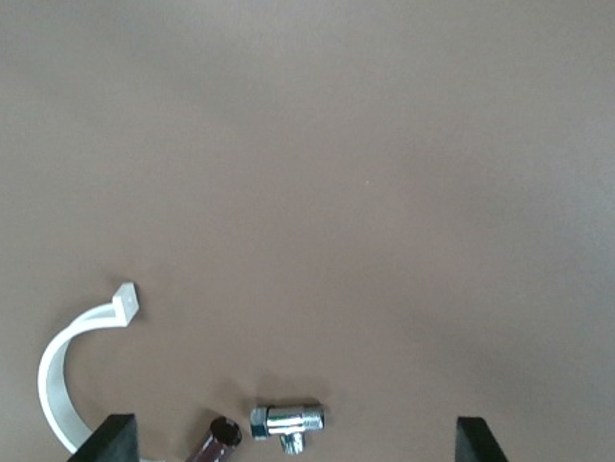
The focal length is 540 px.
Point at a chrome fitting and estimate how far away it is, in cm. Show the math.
Location: (287, 423)
Endpoints: (251, 429), (320, 429)
Apparent size = 320 - 251 = 69 px
Physical size ≈ 5.6 cm
Distance = focal length · physical size / apparent size = 540 · 5.6 / 69 = 43.8 cm
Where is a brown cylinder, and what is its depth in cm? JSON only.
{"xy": [221, 439], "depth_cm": 43.9}
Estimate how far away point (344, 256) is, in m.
0.399
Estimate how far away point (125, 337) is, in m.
0.444
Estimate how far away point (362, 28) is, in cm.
34.8
